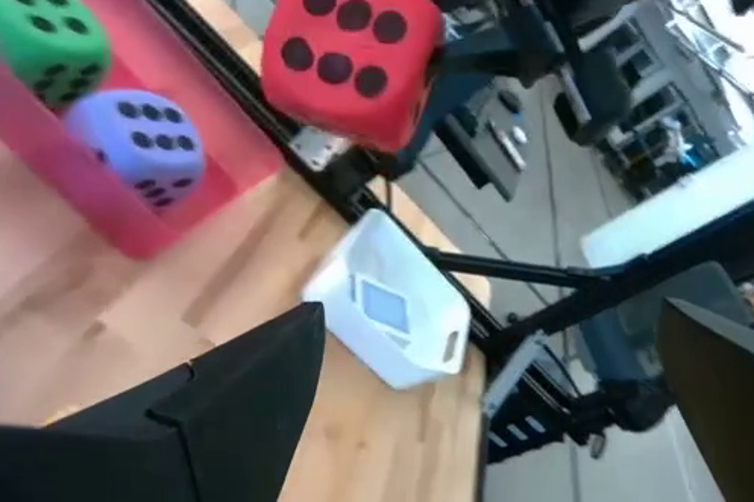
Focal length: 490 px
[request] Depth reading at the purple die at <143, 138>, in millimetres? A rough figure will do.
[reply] 390 millimeters
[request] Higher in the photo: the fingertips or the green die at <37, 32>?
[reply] the green die at <37, 32>
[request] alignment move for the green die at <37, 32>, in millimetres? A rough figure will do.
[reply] left: 319 millimeters, up: 73 millimeters
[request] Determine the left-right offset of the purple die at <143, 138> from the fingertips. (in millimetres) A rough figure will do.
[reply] left: 257 millimeters
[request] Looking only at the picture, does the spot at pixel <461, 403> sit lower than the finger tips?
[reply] yes
